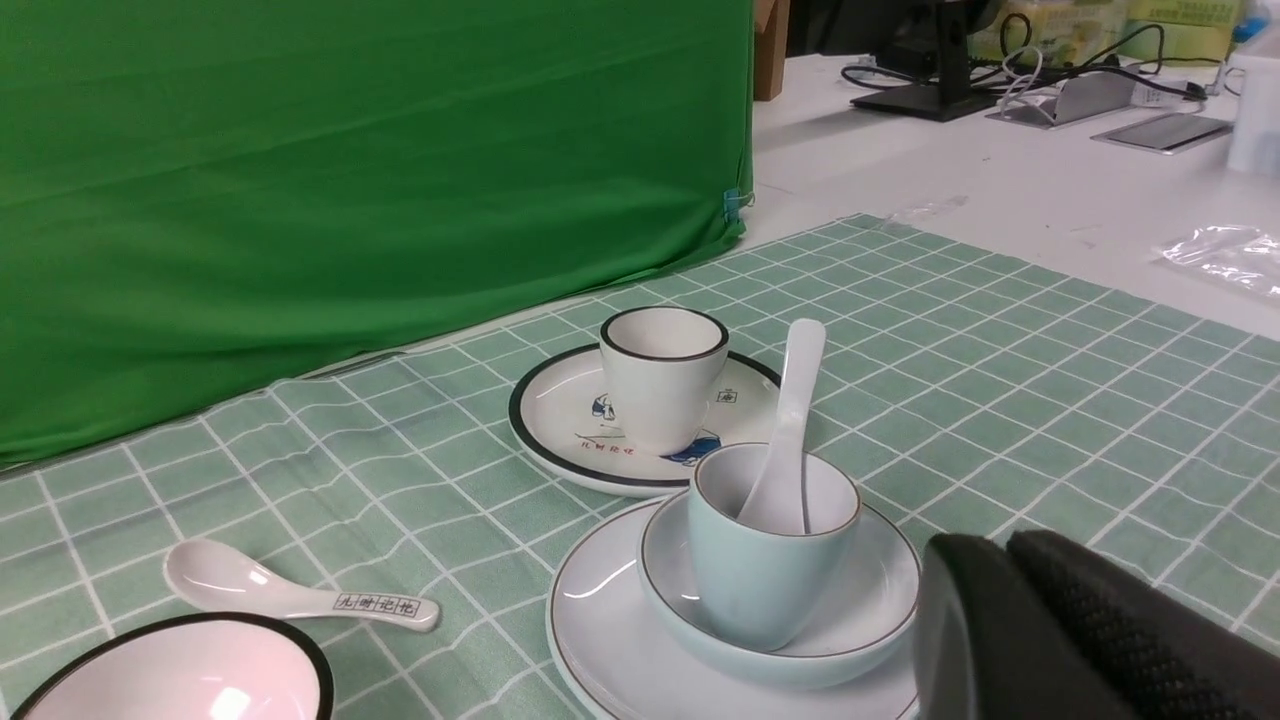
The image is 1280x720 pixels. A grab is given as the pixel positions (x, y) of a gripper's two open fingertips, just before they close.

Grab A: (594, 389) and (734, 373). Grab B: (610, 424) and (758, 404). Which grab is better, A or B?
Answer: A

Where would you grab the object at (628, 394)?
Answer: [[589, 373], [734, 379]]

